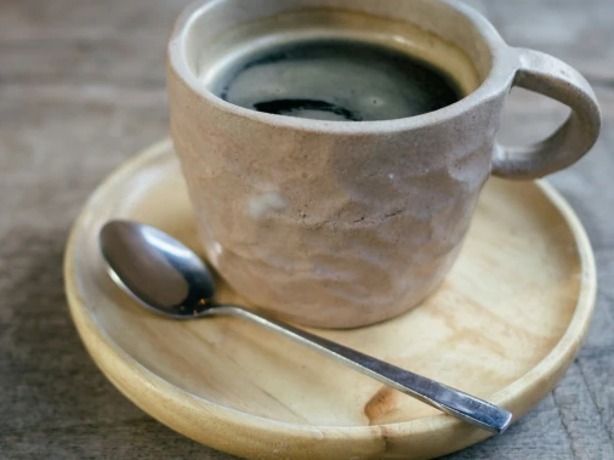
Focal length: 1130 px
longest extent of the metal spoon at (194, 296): 13.1 centimetres
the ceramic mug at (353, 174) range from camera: 28.1 centimetres
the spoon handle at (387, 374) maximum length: 8.0 centimetres
